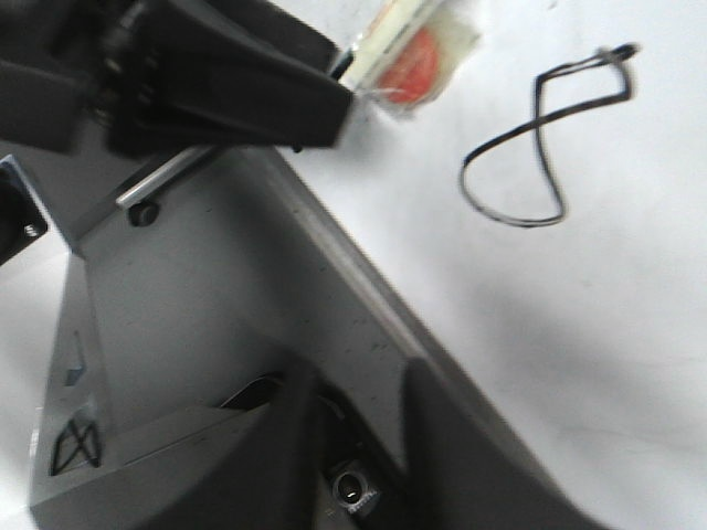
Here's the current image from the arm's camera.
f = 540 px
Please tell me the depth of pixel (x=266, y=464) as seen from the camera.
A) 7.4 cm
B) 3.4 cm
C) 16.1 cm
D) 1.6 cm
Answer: A) 7.4 cm
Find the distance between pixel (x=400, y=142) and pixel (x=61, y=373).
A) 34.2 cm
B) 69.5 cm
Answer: A) 34.2 cm
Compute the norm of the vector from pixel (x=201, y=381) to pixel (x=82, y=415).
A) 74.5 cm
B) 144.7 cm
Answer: A) 74.5 cm
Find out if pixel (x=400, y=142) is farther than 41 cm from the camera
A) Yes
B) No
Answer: B) No
